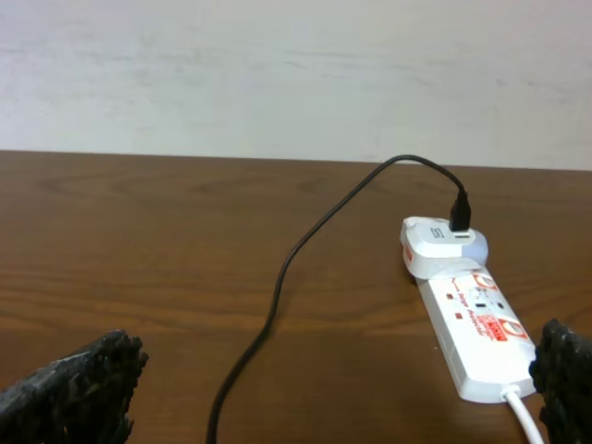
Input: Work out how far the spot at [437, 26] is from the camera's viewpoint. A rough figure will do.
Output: 52 cm
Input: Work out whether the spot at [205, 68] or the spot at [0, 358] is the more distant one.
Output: The spot at [205, 68]
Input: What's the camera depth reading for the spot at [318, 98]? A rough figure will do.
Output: 57 cm
